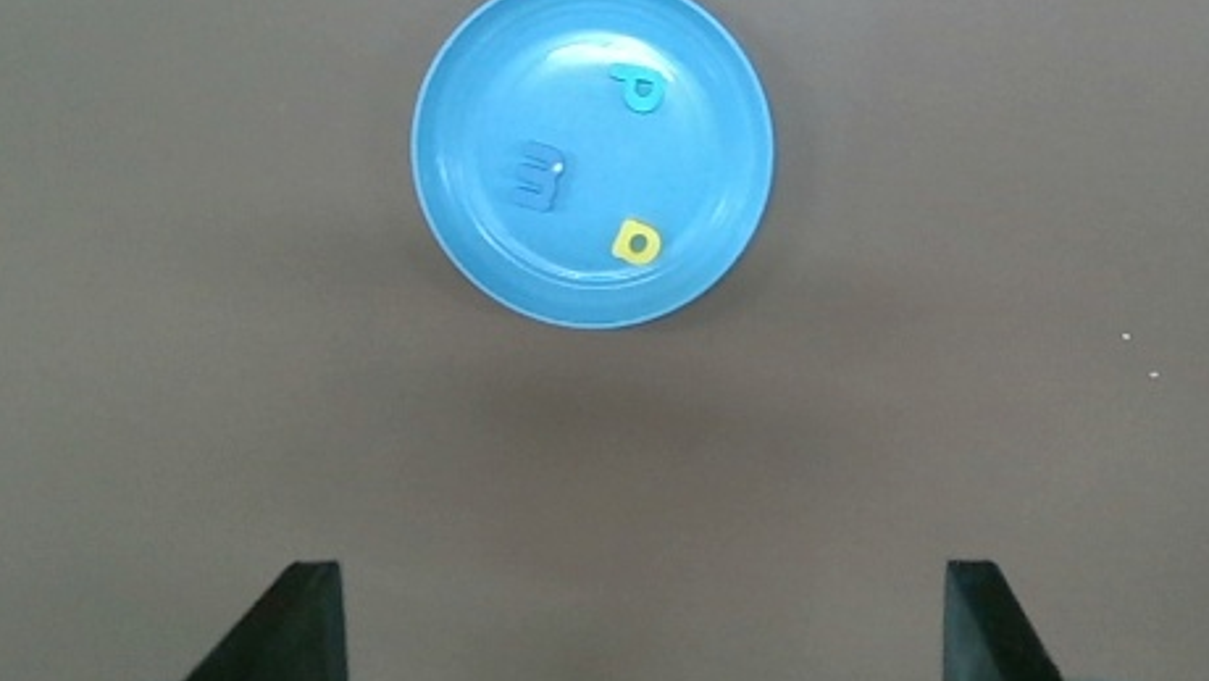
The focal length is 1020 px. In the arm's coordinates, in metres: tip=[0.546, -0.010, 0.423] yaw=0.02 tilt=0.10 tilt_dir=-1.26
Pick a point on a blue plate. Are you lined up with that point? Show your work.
Blue plate: at (590, 122)
Going straight down, the gripper lands at: (674, 175)
Gap right in the image ≈ -0.046 m
Gap up in the image ≈ 0.032 m
Image right, in the arm's axes = (cos(yaw), sin(yaw)) = (cos(0.02), sin(0.02)) = (1.000, 0.020)
Image up, in the arm's axes = (-sin(yaw), cos(yaw)) = (-0.020, 1.000)
Move = gap right · image right + gap up · image up = -0.046 · (1.000, 0.020) + 0.032 · (-0.020, 1.000) = (-0.047, 0.031) m
New position = tip + move = (0.546, -0.010) + (-0.047, 0.031) = (0.499, 0.021) m
Length of the move = √((-0.047)² + 0.031²) = 0.056 m
Lined up (within 0.02 m)? 0.056 ≥ 0.02, so no
